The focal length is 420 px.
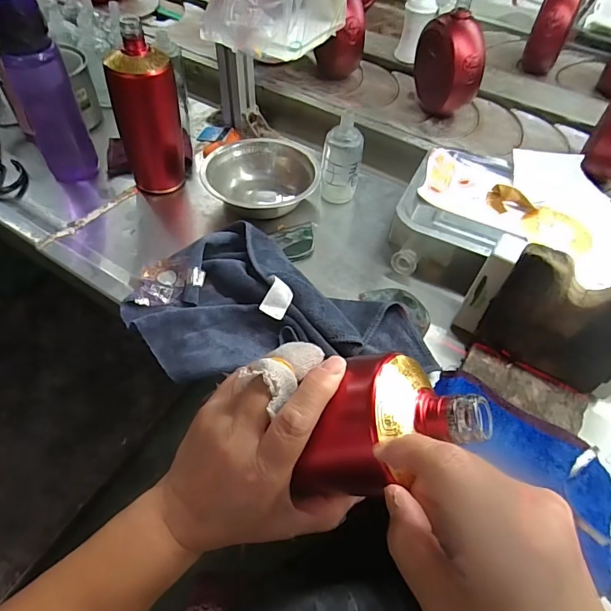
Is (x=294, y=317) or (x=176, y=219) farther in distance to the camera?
(x=176, y=219)

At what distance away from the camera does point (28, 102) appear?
0.538 meters

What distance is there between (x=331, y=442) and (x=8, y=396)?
107.6 centimetres

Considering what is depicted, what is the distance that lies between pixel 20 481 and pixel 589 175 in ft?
3.919

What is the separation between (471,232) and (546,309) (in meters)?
0.165

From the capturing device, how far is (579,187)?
2.003ft

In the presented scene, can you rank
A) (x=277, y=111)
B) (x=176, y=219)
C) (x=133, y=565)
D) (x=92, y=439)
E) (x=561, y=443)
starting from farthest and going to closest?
(x=92, y=439) → (x=277, y=111) → (x=176, y=219) → (x=561, y=443) → (x=133, y=565)

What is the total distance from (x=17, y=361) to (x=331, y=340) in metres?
0.984

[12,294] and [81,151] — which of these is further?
[12,294]

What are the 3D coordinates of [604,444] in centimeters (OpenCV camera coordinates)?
(30.1, 14.1, 43.1)

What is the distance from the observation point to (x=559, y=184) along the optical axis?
0.613 meters

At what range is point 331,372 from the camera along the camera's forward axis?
9.32 inches

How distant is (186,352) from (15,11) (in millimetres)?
432

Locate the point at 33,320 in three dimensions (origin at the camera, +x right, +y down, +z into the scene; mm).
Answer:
(-728, 43, 1111)

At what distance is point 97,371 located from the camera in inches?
42.66

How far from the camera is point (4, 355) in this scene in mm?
1061

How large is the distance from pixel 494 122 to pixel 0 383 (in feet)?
4.012

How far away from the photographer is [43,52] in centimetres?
52.0

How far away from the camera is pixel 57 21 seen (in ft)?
2.475

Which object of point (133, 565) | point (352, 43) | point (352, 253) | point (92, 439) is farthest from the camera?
point (92, 439)

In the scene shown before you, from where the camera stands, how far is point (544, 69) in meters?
0.856

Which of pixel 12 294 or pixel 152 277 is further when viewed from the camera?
pixel 12 294

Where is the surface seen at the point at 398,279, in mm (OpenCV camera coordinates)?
(118, -32, 545)
